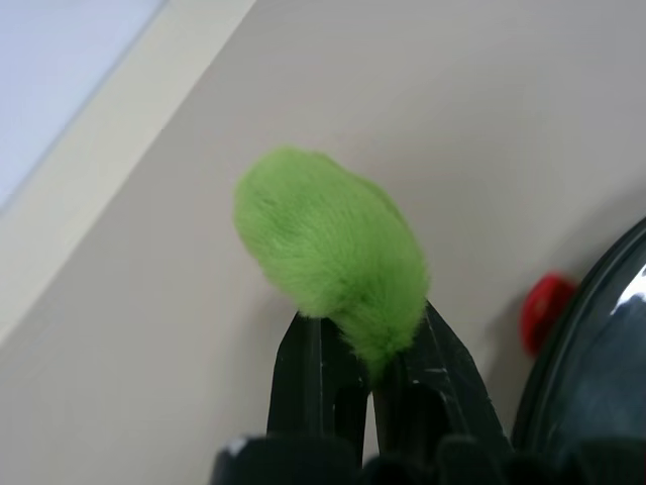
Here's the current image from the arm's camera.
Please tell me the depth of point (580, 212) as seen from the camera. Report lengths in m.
0.137 meters
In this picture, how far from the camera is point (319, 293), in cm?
6.6 centimeters
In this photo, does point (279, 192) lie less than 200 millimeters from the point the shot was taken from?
Yep
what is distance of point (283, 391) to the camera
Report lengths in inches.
2.4 inches
